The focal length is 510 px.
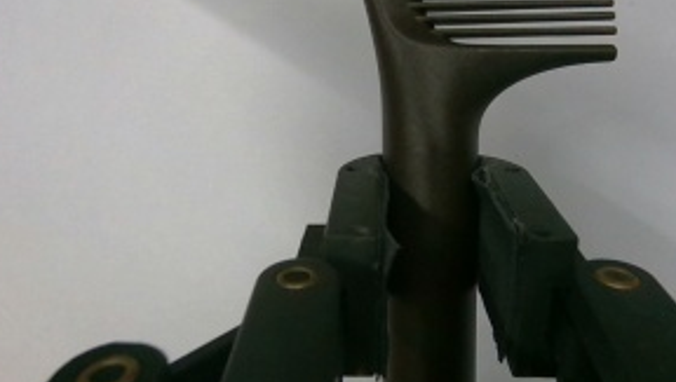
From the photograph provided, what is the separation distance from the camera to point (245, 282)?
0.557 ft

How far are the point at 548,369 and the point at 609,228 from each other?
9.0 centimetres

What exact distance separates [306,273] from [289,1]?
146 mm

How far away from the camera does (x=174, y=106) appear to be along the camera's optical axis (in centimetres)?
19.2

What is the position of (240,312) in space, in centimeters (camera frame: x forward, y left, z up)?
(16.7, 3.1, -3.9)

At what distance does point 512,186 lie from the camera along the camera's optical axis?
0.085 m

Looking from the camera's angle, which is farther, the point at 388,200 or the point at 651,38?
the point at 651,38

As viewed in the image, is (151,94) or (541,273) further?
(151,94)

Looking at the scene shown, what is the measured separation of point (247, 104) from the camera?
0.609 feet

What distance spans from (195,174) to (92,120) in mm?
50

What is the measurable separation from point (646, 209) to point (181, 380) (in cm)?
14.0

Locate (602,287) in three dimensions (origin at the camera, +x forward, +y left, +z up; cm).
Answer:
(6.6, -3.6, -1.3)

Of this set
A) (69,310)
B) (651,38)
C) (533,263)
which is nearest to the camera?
(533,263)

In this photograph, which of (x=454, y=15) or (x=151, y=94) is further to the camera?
(x=151, y=94)

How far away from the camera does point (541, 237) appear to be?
2.71 inches

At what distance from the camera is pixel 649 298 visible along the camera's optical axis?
0.064 m

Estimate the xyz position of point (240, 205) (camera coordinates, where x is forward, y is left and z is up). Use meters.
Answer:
(0.177, 0.032, -0.005)

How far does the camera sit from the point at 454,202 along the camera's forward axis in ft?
0.290

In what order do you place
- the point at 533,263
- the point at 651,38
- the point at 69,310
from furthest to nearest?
the point at 69,310
the point at 651,38
the point at 533,263

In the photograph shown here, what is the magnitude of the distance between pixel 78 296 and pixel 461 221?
0.146 metres

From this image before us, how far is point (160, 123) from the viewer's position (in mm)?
192

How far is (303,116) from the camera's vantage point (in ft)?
0.590

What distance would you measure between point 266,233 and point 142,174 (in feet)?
0.173
